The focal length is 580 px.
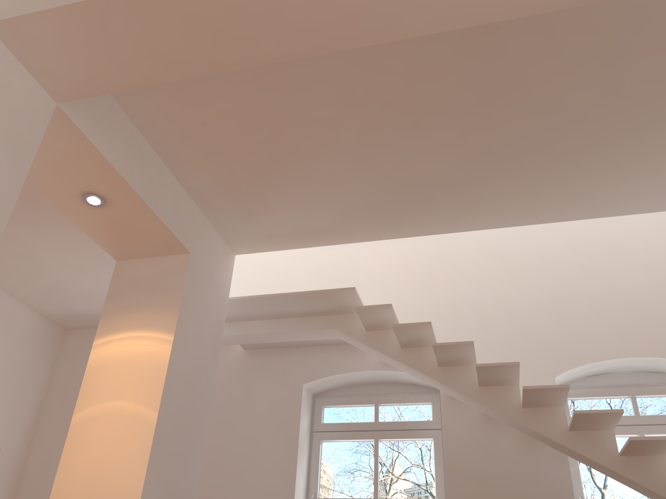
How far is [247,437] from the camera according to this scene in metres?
5.43

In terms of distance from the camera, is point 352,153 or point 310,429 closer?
point 352,153

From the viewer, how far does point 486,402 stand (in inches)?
172

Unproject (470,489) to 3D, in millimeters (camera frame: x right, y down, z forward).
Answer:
(1123, 1962, 4708)

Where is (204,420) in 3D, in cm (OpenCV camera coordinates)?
(-94, 125, 421)

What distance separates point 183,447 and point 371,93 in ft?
8.59

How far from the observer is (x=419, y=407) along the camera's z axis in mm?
7271

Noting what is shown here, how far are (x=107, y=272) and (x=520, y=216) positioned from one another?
3.72 metres

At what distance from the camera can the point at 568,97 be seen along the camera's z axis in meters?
3.33

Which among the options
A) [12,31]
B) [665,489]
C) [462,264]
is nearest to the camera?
[12,31]

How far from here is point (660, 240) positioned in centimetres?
539

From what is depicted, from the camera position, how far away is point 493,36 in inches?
118

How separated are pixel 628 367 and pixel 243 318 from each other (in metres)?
3.46

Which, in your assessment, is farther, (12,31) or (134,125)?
(134,125)

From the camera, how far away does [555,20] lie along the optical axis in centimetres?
291

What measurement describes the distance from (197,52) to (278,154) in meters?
1.26

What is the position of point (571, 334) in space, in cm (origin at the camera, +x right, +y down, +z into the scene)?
(213, 76, 515)

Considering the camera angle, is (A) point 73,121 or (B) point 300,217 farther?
(B) point 300,217

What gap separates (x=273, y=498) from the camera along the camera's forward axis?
508 centimetres

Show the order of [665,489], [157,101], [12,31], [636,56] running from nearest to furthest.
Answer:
[12,31]
[636,56]
[157,101]
[665,489]

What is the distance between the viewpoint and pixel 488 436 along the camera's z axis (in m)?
4.88

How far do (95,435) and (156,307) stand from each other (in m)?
0.92

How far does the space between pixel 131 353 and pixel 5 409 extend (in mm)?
2765
